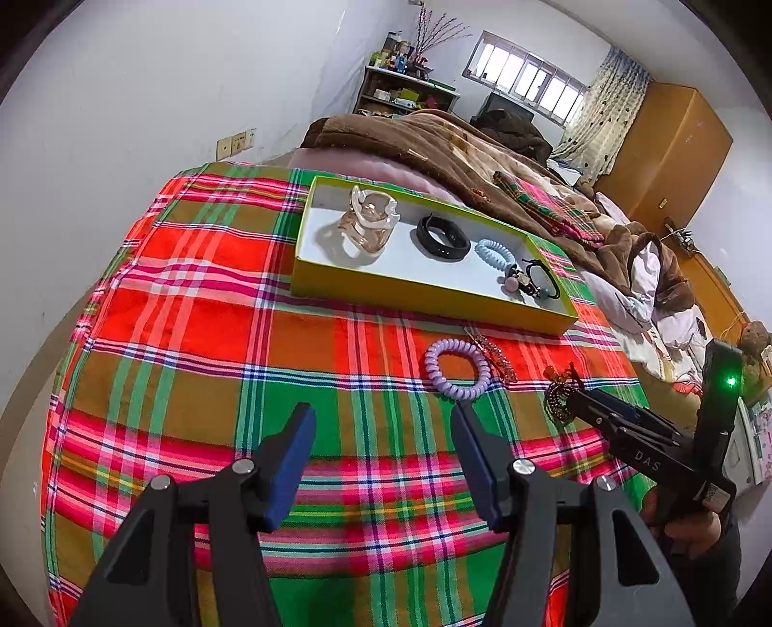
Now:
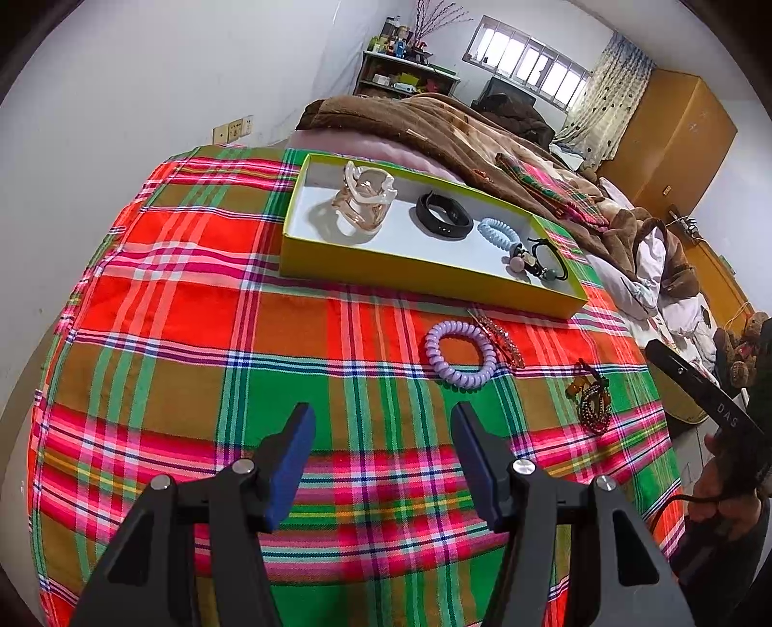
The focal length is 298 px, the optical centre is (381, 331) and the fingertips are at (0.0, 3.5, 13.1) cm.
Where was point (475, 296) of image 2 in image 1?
[471, 315]
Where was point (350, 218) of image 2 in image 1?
[355, 240]
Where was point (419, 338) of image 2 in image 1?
[419, 355]
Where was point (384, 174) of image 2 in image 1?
[387, 198]
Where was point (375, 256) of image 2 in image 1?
[379, 279]
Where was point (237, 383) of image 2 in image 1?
[253, 394]
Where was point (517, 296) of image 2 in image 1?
[511, 315]
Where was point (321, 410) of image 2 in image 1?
[329, 419]
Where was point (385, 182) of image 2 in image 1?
[388, 206]
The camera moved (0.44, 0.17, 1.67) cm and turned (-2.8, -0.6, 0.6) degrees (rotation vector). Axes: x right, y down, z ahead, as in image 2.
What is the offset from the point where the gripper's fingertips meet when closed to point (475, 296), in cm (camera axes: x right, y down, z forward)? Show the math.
Same point in image 1: (471, 315)
Lens distortion: small
Without the rotation = (471, 315) rotated by (2.8, 0.6, -0.6) degrees = (475, 299)
Disparity in y = 299 − 296 = 3 px, too small to triangulate
Estimated depth ≈ 22.1 cm
Right of the camera ≈ 7.3 cm
Down from the camera ≈ -2.7 cm
Offset = (right, down, depth) − fingertips = (7.3, -2.7, 22.1) − (0.0, 3.5, 13.1) = (7.3, -6.2, 9.0) cm
Between the fingers? no
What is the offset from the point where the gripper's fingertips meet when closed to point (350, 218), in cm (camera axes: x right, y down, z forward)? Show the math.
Same point in image 1: (355, 240)
Lens distortion: small
Without the rotation = (355, 240) rotated by (2.8, 0.6, -0.6) degrees = (357, 224)
Disparity in x = 357 − 350 = 7 px, too small to triangulate
Estimated depth ≈ 22.2 cm
Right of the camera ≈ -2.4 cm
Down from the camera ≈ -9.0 cm
Offset = (right, down, depth) − fingertips = (-2.4, -9.0, 22.2) − (0.0, 3.5, 13.1) = (-2.4, -12.5, 9.1) cm
Between the fingers? no
